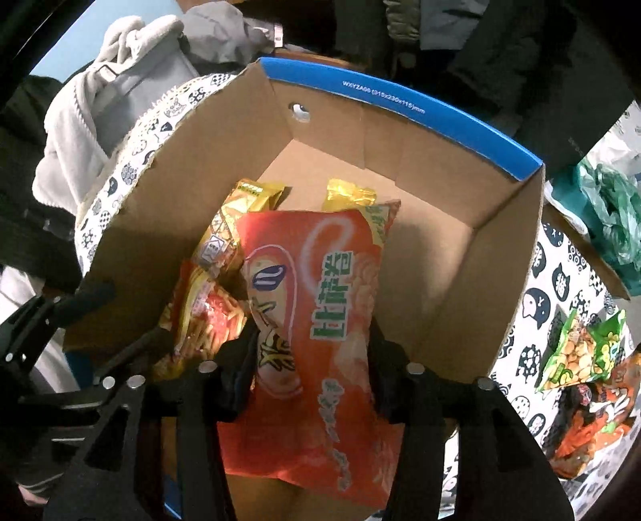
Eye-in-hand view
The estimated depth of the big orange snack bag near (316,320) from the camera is 3.3 inches.
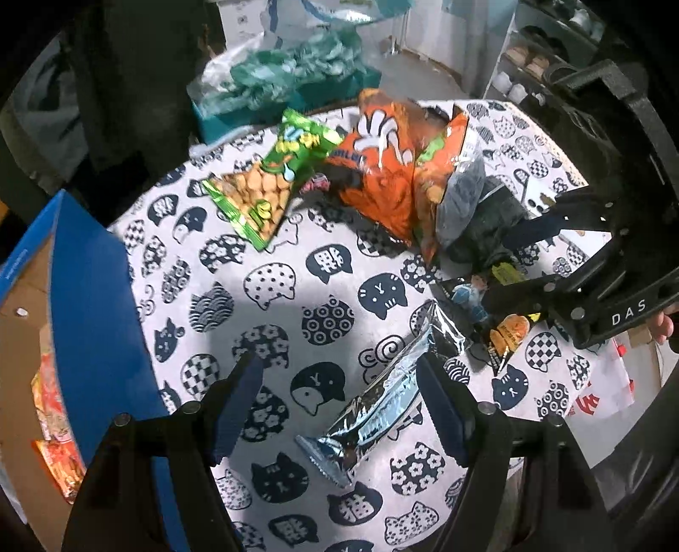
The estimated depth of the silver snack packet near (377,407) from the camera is 5.7 inches.
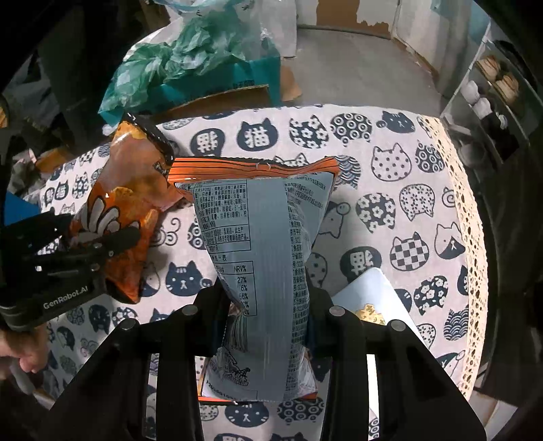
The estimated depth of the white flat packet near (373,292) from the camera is 5.8 inches.
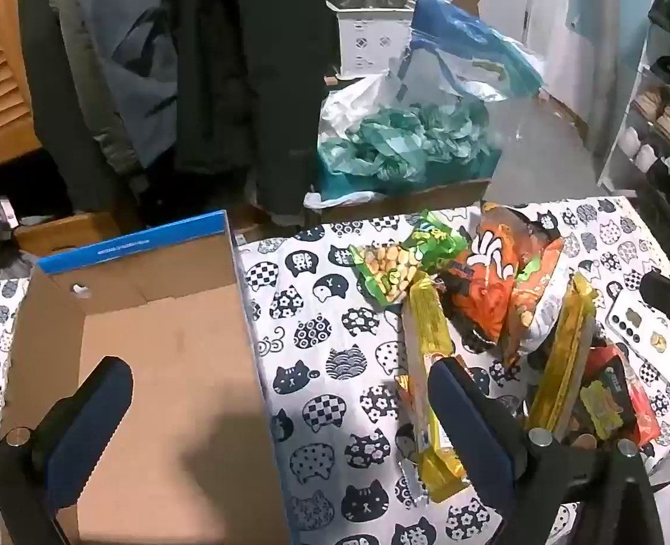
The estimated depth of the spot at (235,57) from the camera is 20.1 inches.
